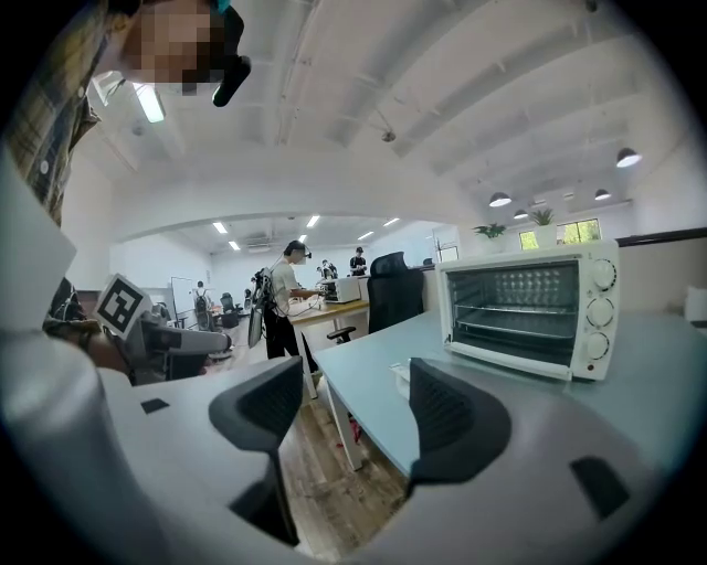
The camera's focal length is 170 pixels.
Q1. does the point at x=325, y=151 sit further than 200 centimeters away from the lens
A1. yes

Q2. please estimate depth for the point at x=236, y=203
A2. 205.4 centimeters

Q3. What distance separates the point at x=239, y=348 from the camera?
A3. 262.2 centimeters

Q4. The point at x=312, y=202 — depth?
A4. 256.7 centimeters

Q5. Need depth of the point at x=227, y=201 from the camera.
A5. 198.5 centimeters

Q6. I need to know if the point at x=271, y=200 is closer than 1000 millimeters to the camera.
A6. no

